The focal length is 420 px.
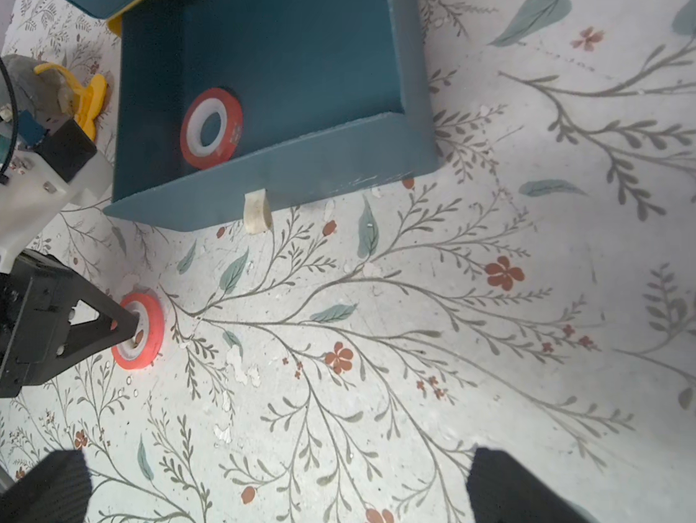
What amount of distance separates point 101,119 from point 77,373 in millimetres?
222

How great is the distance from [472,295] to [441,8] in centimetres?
14.5

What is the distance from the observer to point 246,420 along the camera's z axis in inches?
9.75

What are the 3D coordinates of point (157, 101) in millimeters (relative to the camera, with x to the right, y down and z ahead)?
(-139, -109, 279)

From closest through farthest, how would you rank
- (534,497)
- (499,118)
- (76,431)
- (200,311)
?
(534,497) → (499,118) → (200,311) → (76,431)

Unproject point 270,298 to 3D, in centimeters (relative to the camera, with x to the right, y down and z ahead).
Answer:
(-4.9, 2.1, 25.3)

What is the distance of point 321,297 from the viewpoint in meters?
0.238

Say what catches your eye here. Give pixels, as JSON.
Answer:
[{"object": "ring", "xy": [148, 336]}, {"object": "drawer", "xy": [396, 68]}]

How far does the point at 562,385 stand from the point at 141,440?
0.259 meters

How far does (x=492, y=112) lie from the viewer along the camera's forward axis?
0.214 meters

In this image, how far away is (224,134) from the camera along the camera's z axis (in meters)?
0.274

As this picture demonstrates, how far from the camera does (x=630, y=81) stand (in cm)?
19.3

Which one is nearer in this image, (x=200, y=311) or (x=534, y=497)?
(x=534, y=497)

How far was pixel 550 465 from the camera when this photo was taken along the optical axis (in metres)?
0.186

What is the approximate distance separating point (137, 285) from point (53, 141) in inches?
4.65

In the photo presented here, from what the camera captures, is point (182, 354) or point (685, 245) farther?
point (182, 354)

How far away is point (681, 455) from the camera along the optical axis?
17.2 cm

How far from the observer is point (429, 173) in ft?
0.722
